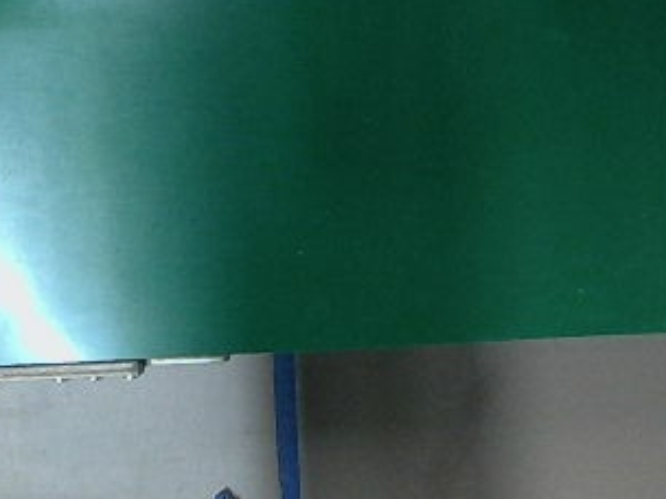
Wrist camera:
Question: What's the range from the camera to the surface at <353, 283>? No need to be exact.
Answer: Approximately 40 cm.

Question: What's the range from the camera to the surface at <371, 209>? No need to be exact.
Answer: Approximately 39 cm.

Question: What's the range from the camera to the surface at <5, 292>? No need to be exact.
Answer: Approximately 39 cm.

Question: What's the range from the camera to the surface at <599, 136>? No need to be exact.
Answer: Approximately 40 cm.

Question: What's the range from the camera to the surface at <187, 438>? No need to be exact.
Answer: Approximately 48 cm.

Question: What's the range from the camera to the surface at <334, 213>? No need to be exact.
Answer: Approximately 39 cm.

